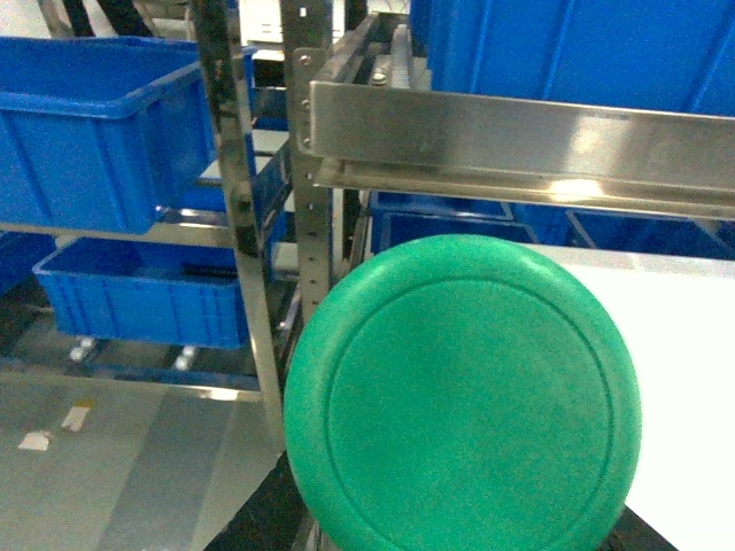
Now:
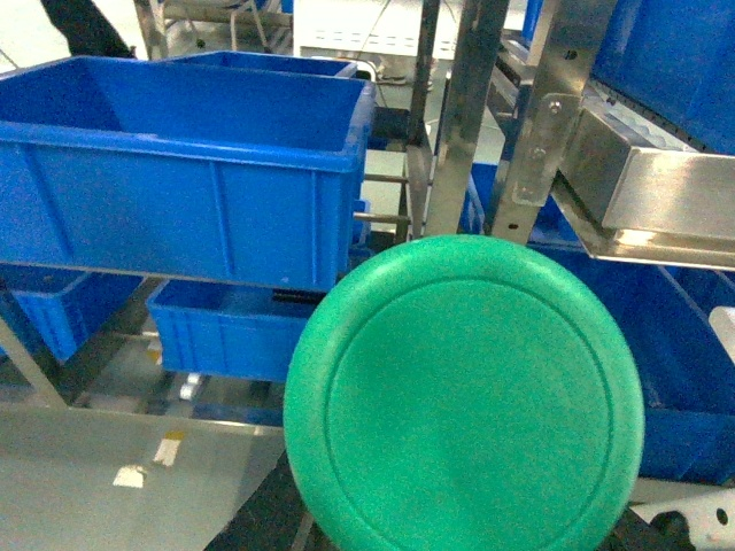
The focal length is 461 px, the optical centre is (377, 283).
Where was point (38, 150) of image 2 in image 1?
out of view
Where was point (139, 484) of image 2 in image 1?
[44, 448]
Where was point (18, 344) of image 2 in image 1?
out of view
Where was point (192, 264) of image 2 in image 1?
[9, 211]
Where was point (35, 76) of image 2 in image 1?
out of view
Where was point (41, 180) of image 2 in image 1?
out of view
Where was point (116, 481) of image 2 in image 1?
[21, 445]
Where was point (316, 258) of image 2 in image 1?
[117, 203]
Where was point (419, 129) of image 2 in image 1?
hidden
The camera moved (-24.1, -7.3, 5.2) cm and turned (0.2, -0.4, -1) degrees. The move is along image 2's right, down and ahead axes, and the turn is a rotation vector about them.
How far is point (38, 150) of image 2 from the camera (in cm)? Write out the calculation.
Same point in image 1: out of view, so can't triangulate
Depth: about 44.6 cm
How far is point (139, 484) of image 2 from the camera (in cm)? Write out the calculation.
Same point in image 1: (44, 448)
Lens distortion: small
Without the rotation = (44, 448) rotated by (-0.2, 0.4, 1) degrees = (46, 443)
Parallax in x = 46 - 139 = -93 px
Pixels from centre = 46 - 377 = -331 px
Depth = (focal length * move right - pixels from centre * move ahead) / parallax = (461 * (-24.1) - (-331) * 5.2) / (-93) = (-11110.1 - (-1721.2)) / (-93) = -9388.9 / (-93) = 101.0 cm
